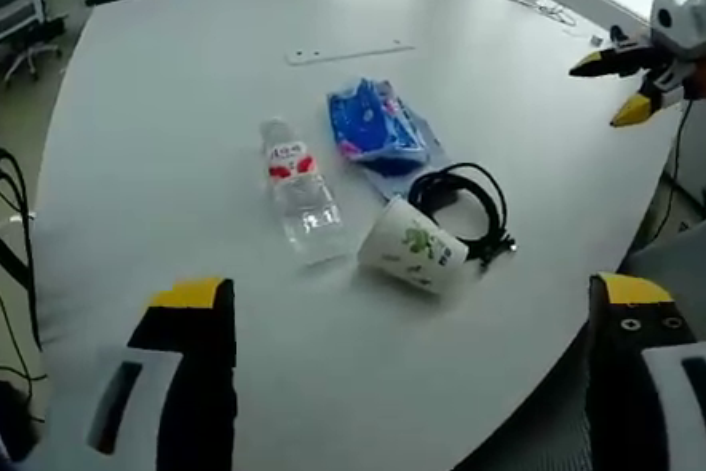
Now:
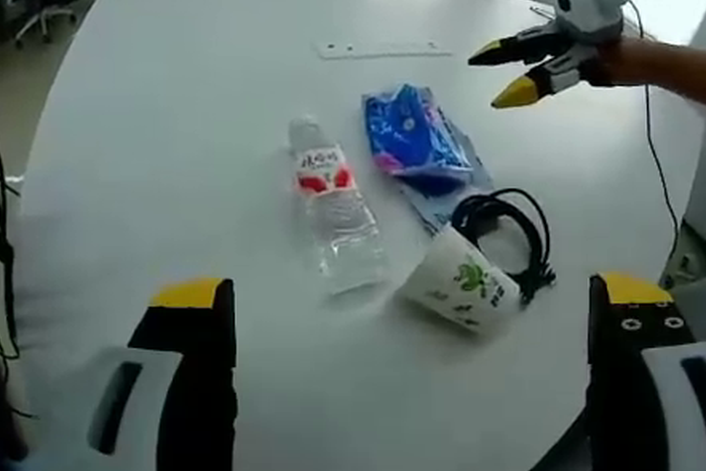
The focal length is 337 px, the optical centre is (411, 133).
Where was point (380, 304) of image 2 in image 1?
[347, 272]
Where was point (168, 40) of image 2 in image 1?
[151, 65]
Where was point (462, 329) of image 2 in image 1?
[419, 290]
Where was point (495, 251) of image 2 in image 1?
[453, 221]
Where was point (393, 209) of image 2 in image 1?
[355, 190]
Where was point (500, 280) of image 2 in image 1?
[448, 242]
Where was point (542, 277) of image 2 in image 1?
[500, 242]
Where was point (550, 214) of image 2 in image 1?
[503, 184]
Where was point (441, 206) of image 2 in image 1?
[399, 184]
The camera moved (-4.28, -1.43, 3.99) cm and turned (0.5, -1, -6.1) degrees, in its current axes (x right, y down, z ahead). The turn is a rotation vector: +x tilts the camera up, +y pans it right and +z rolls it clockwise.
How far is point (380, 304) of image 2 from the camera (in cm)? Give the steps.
Match in image 1: (347, 272)
Lens distortion: too large to triangulate
Depth by eye ≈ 24.8 cm
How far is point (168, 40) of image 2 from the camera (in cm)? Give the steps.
Match in image 1: (151, 65)
Lens distortion: too large to triangulate
Depth by eye ≈ 42.7 cm
